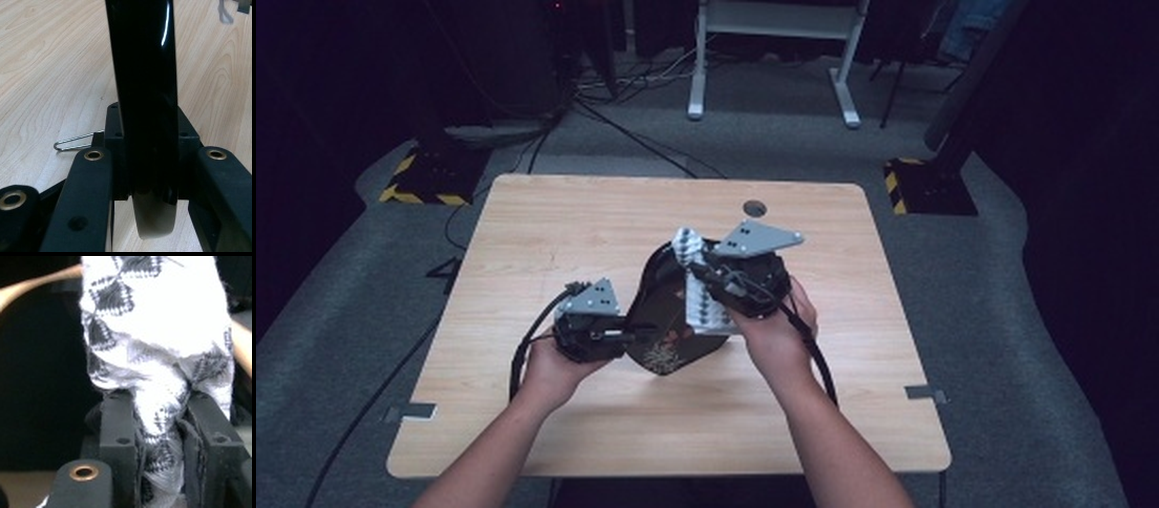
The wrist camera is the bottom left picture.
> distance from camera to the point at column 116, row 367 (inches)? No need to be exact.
4 in
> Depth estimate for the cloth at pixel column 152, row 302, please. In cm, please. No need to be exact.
9 cm
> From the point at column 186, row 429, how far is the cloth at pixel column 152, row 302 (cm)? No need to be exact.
3 cm
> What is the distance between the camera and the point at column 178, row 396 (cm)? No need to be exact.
9 cm
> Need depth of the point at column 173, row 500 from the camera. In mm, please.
91 mm
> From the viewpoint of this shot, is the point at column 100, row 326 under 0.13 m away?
yes
